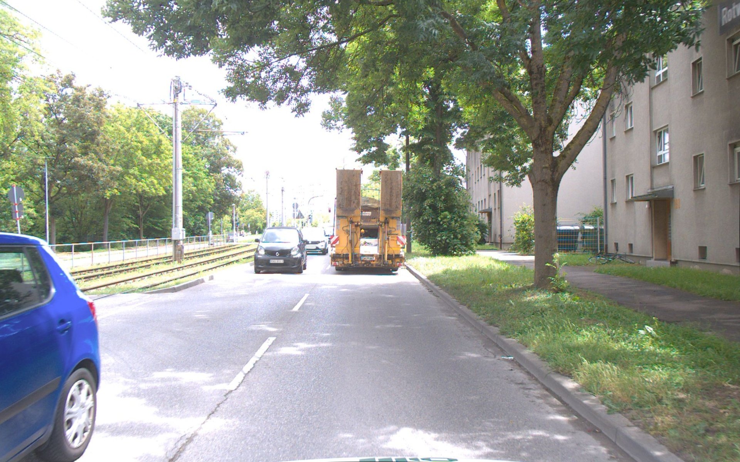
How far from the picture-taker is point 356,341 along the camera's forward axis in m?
8.70

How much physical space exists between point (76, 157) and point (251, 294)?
107ft

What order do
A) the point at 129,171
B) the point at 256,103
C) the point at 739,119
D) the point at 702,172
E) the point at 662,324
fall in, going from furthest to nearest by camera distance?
the point at 129,171, the point at 702,172, the point at 739,119, the point at 256,103, the point at 662,324

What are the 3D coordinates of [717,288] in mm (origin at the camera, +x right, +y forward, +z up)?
(7062, 12871, -1213)

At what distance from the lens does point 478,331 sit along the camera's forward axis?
9.54m

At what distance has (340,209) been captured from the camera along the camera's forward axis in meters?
20.6

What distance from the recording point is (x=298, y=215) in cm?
5661

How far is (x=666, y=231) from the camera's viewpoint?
897 inches

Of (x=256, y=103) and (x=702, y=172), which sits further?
(x=702, y=172)

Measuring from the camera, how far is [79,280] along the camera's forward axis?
433cm

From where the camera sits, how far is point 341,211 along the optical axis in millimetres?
20638

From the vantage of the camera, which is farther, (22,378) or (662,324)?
(662,324)

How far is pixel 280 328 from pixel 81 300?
18.6ft

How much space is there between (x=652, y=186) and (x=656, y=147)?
4.50 feet

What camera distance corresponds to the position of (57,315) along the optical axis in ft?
12.4

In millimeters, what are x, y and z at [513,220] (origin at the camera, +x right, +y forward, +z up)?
(8302, 37479, 381)

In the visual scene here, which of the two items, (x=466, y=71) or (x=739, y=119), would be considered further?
(x=739, y=119)

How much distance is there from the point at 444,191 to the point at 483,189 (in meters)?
20.1

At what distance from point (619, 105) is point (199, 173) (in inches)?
2646

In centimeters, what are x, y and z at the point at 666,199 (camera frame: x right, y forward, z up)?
(1062, 2278, 96)

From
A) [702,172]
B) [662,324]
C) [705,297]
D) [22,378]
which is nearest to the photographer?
[22,378]

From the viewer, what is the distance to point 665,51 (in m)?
5.54

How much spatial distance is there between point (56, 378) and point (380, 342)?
17.4ft
